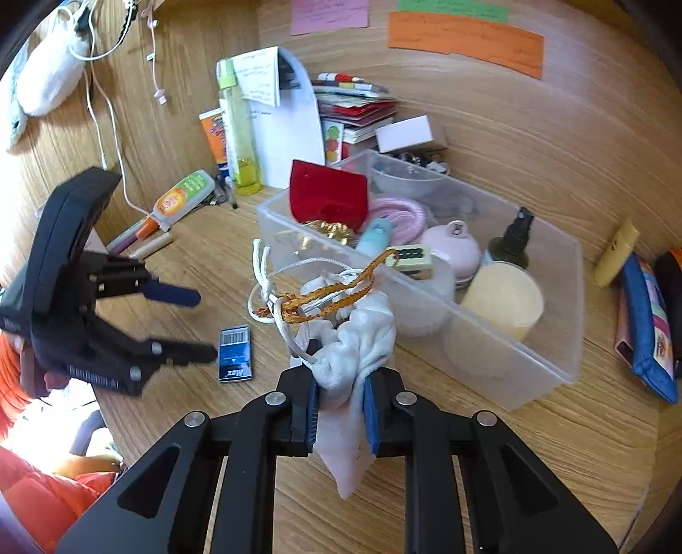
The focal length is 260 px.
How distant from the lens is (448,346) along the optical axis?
157 millimetres

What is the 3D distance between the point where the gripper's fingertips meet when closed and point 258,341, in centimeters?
10.5

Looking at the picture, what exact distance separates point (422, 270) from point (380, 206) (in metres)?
0.125

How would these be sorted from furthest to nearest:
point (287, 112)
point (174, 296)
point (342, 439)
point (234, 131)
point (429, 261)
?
point (234, 131)
point (287, 112)
point (174, 296)
point (429, 261)
point (342, 439)

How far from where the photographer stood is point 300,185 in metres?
0.218

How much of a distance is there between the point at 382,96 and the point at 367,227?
177 mm

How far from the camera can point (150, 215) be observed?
0.306 m

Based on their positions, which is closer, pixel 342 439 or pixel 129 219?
pixel 342 439

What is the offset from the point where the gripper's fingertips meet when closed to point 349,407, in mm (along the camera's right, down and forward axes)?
(3, 10, -37)

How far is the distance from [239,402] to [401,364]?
12.6cm

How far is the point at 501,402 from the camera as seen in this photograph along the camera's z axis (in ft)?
0.501

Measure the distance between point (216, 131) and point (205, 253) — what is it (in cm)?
23.2

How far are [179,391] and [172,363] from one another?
0.049 meters

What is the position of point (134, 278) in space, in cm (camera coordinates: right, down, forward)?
(-16.9, -0.5, 17.2)

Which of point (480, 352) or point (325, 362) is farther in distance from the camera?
point (480, 352)

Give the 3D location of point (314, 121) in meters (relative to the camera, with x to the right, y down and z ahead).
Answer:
(-0.026, -0.188, 0.262)

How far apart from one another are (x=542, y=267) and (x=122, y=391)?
36.5 centimetres

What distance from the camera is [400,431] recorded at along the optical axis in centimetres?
6.8

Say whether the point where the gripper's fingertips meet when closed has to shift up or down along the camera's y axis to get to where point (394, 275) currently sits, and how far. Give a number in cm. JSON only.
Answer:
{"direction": "up", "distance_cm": 4.2}

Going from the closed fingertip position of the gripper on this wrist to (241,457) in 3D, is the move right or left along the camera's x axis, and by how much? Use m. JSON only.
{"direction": "left", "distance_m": 0.025}

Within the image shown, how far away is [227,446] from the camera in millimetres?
63

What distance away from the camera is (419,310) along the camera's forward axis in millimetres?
153

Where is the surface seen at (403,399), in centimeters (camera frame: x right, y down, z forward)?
(2.1, 3.7, 7.7)

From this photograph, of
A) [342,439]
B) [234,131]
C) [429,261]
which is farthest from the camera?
[234,131]

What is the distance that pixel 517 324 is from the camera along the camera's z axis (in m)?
0.128

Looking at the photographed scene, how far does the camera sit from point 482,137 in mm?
269

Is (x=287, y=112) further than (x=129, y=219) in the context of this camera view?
No
